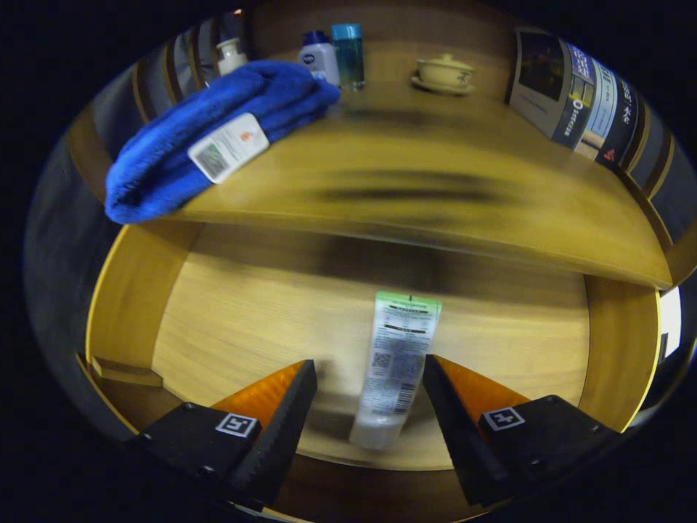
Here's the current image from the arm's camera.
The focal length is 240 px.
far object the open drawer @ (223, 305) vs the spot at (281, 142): the open drawer @ (223, 305)
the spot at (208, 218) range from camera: 12.9 centimeters
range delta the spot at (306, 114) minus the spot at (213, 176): 3.1 centimeters
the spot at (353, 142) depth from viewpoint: 15.0 centimeters
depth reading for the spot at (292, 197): 12.0 centimeters
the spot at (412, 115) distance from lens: 17.8 centimeters
